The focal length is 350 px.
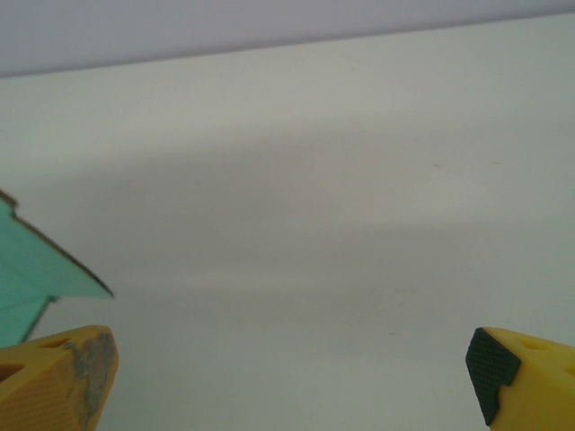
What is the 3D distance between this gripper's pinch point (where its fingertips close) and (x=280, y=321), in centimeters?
18.0

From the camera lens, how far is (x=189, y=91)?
0.46 metres

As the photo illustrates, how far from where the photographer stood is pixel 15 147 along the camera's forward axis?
45.7 centimetres

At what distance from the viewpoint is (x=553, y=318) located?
237 mm

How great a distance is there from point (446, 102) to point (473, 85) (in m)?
0.04

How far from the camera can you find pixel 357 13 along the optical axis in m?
0.45

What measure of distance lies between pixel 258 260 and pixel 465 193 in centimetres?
18.9

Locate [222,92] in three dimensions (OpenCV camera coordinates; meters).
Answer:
(-0.086, -0.156, 0.447)

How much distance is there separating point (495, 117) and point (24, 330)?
18.77 inches

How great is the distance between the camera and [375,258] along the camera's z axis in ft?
0.93

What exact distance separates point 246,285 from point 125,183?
0.20m

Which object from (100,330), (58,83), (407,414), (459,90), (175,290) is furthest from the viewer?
(58,83)

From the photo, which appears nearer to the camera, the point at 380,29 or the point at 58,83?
the point at 380,29

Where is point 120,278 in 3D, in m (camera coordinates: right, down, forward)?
(-0.152, 0.057, 0.313)

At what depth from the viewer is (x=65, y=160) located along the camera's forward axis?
424 mm

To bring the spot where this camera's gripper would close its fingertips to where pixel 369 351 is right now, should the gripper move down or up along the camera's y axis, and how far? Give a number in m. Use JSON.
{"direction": "down", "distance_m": 0.060}

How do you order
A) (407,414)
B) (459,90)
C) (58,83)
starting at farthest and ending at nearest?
(58,83) → (459,90) → (407,414)

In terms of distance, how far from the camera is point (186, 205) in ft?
1.15

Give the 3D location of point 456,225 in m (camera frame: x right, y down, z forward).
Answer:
(0.138, 0.009, 0.288)

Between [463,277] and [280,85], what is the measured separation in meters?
0.30

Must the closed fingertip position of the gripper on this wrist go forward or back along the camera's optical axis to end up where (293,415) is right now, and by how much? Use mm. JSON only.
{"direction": "forward", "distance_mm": 137}

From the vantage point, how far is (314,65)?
44.7 centimetres

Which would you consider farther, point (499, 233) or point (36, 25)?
point (36, 25)

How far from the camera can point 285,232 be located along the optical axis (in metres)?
0.31

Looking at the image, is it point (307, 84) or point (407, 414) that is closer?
point (407, 414)

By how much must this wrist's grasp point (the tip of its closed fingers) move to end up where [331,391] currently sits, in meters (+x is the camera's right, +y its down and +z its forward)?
(0.027, 0.083, 0.141)

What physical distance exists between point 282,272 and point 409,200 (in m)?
0.13
